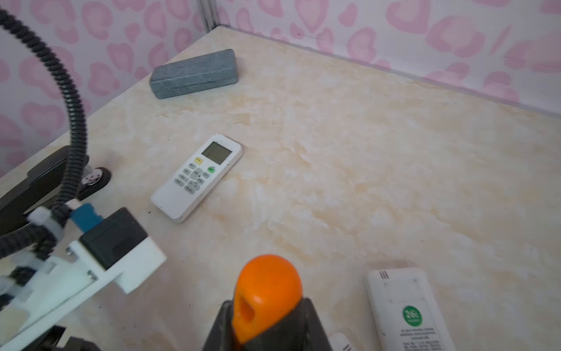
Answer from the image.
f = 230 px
What distance separates the spot at column 3, row 218 from the camera? No need to be exact. Spell it out.
twenty-five centimetres
When you look at this photo, can you tell me which of the two, the spot at column 94, row 87 or the spot at column 5, row 2, is positioned farther away from the camera that took it?
the spot at column 94, row 87
How far is the spot at column 482, row 100 located from the spot at column 183, row 188? No need to be exact. Spell it out.
forty-six centimetres
Quick one: the spot at column 427, row 132 or the spot at column 143, row 99, which is farther out from the camera?
the spot at column 143, row 99
What depth would a depth sensor at the camera report for the spot at column 183, row 188? No need to be exact. Spell it out.
twenty-nine centimetres
What's the depth of the spot at column 482, row 100 in this frame? No need to be exact. Spell it out.
thirty-seven centimetres
